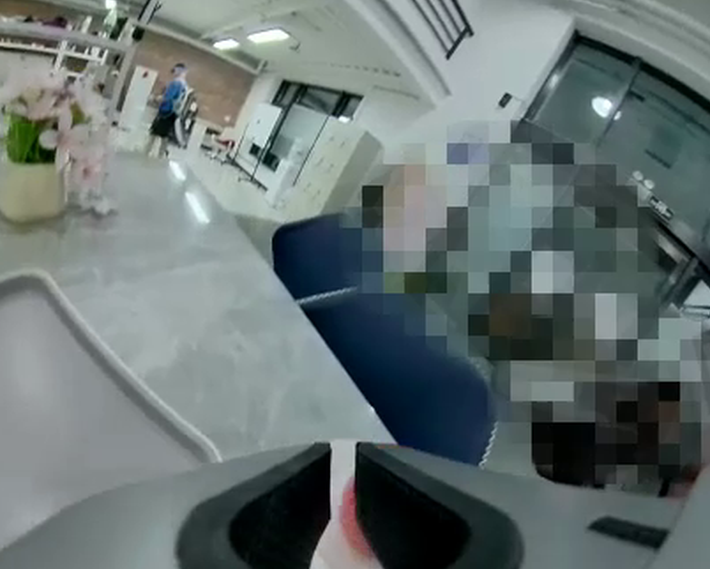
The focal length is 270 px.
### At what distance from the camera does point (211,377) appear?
About 22.5 cm.

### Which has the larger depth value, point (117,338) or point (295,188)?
Point (295,188).

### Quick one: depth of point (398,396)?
About 37.5 cm.

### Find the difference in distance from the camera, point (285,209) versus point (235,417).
About 421.7 cm.

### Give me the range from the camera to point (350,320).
About 44.5 cm.

